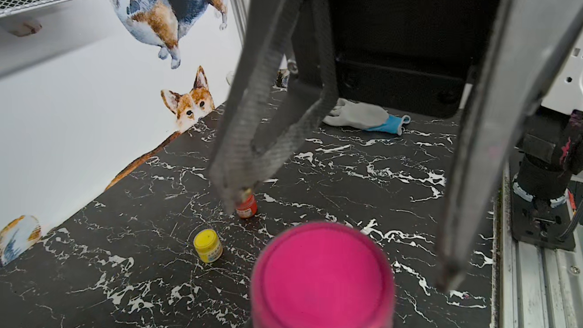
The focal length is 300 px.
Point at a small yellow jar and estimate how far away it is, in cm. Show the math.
Location: (208, 245)
Edge pixels: (201, 231), (215, 260)
Apparent size = √((215 - 201)² + (260 - 231)²) = 32 px
Real size ≈ 4.5 cm
Depth = focal length · real size / apparent size = 300 · 4.5 / 32 = 42.2 cm
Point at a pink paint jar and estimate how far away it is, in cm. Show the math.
Location: (322, 285)
Edge pixels: (252, 319), (392, 319)
Apparent size = 392 - 252 = 140 px
Real size ≈ 2.8 cm
Depth = focal length · real size / apparent size = 300 · 2.8 / 140 = 6.0 cm
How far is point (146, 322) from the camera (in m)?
0.380
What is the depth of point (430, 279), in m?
0.386
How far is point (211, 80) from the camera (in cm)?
85.8
